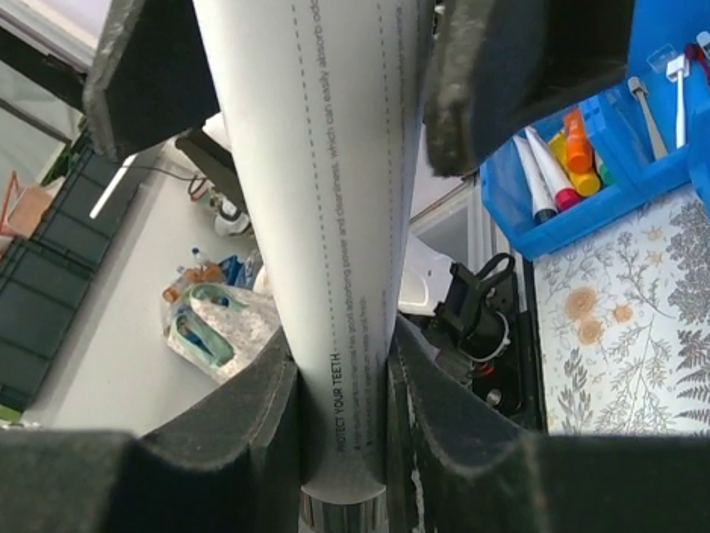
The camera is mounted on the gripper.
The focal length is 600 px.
From the viewpoint of this photo, the point at (494, 103) is 86 mm away.
From the viewpoint of this photo, the point at (133, 274) is 2341 mm away.
From the viewpoint of this photo, the point at (150, 315) is 2334 mm away.
